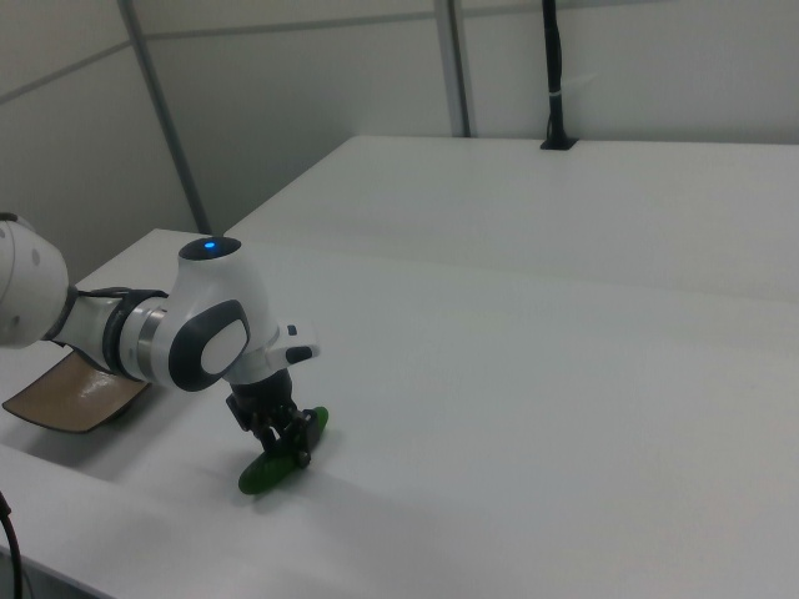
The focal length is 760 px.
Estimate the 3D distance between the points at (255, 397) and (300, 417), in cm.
6.6
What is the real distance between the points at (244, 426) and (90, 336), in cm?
28.8
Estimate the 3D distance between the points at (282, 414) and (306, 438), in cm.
4.4
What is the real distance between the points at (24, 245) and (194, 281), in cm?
22.8
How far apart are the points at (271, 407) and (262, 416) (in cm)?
5.4
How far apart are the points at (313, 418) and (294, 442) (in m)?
0.052
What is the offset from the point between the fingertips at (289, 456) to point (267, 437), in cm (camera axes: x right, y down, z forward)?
-3.0, -2.6, 0.2
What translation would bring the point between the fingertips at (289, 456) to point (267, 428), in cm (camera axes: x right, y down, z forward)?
-3.0, -3.8, 0.1
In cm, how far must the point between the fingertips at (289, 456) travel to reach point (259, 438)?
4.9
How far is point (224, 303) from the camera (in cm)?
83.6
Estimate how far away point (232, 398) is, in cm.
102.9
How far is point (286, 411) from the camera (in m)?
0.976
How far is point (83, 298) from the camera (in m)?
0.808
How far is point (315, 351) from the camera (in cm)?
93.8
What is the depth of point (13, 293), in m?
0.595
